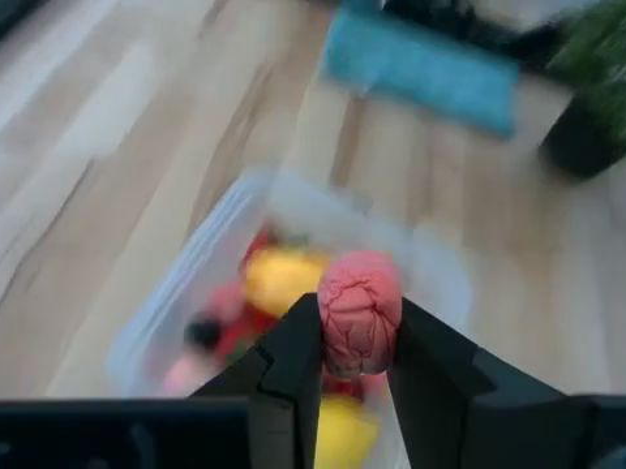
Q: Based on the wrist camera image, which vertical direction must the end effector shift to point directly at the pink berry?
up
